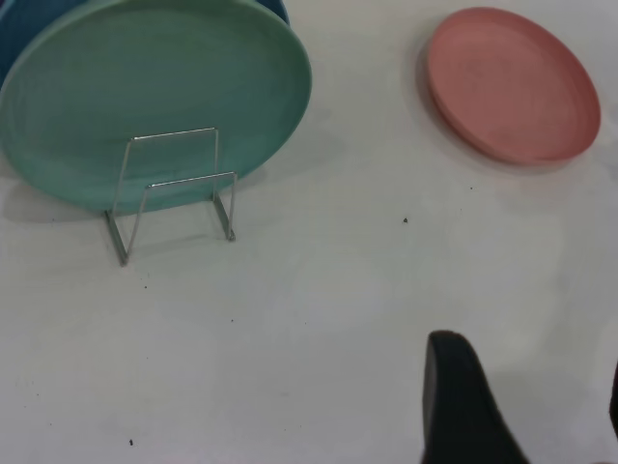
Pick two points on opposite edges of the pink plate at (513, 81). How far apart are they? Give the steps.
Actual size ~ 19.6 cm
Edges: (434, 32), (588, 147)
Apparent size = sqrt((588 - 434)**2 + (147 - 32)**2) = 192 px
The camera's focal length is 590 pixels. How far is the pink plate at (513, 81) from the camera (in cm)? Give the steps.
Depth = focal length * actual size / apparent size = 590 * 19.6 / 192 = 60.2 cm
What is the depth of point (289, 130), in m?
0.44
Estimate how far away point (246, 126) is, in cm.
43.8
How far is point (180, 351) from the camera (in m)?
0.42
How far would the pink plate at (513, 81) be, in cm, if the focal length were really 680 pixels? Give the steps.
Depth = focal length * actual size / apparent size = 680 * 19.6 / 192 = 69.4 cm
